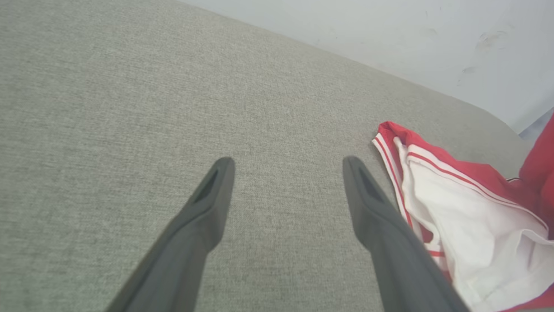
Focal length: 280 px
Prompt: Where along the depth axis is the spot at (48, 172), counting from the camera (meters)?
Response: 0.155 m.

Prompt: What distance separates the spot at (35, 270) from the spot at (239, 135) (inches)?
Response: 5.5 in.

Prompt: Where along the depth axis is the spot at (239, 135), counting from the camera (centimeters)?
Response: 22.1 cm.

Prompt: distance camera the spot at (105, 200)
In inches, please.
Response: 6.1 in.

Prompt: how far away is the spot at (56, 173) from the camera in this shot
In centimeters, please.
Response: 15.6 cm.

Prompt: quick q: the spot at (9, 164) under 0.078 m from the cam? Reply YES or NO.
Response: NO.

